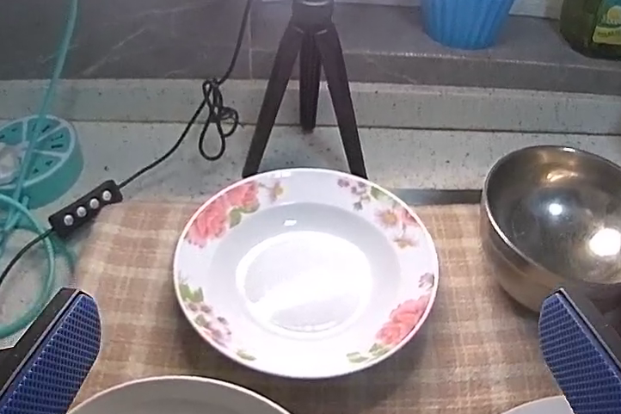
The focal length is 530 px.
- Where would you grab the large steel bowl located at 571,220, its left or right side, to pull it out toward the nearest side edge of the image?
= right
- Would tapping the large steel bowl located at 571,220 from the left move it closer to the middle of the image?
= no
